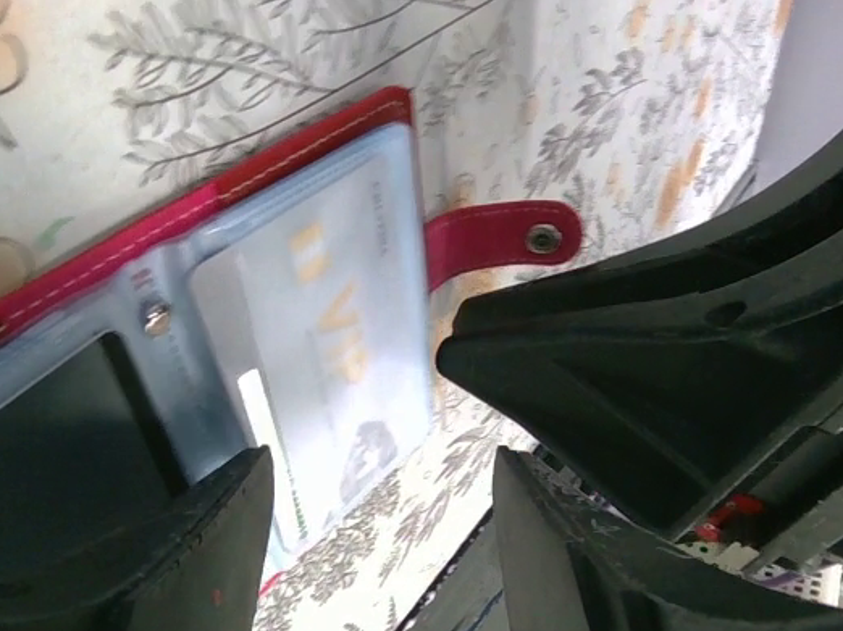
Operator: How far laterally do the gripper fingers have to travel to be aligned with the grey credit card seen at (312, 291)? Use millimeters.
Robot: left 15
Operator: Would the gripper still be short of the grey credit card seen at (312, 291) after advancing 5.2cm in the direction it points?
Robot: No
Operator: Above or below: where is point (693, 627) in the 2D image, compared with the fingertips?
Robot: Below
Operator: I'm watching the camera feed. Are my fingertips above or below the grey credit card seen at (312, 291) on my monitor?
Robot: Below
